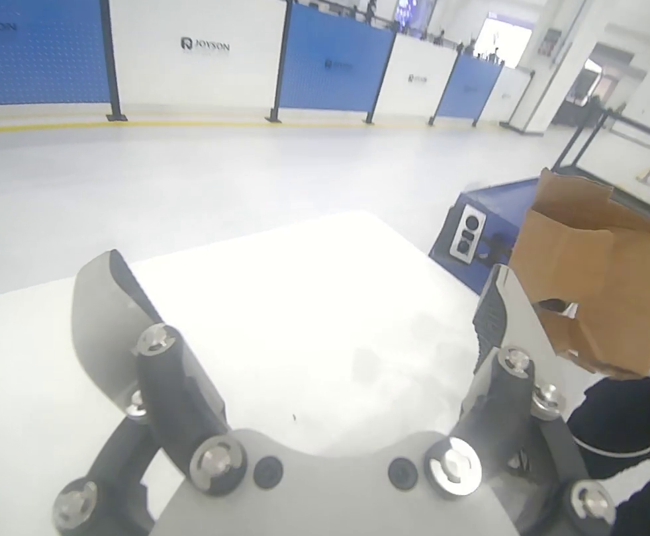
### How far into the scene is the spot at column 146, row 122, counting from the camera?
268.4 centimeters.

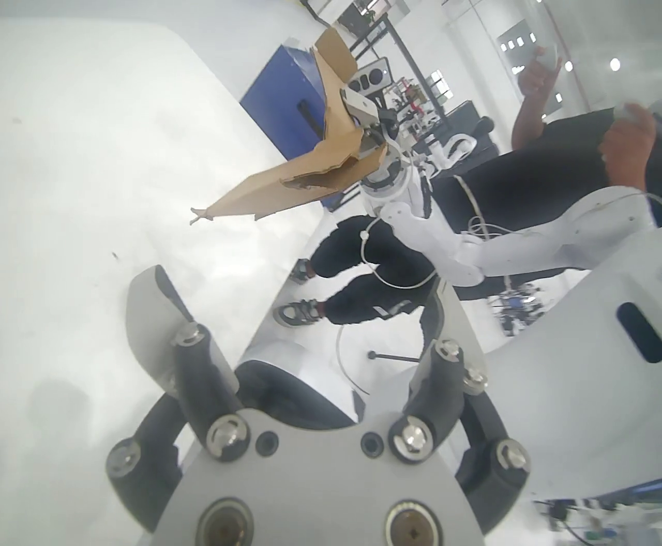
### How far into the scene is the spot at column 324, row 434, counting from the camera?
6.1 centimeters.

